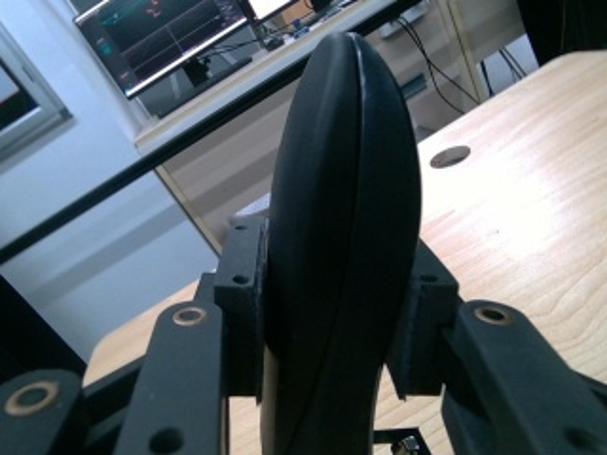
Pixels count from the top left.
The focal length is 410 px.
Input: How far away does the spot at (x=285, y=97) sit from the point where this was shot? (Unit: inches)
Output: 59.1 inches
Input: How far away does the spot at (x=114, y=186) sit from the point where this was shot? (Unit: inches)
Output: 42.6 inches
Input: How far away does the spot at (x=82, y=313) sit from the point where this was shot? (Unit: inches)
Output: 58.2 inches
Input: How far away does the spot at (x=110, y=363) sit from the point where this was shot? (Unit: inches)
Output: 20.3 inches
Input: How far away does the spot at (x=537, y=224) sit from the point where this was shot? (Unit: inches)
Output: 14.2 inches
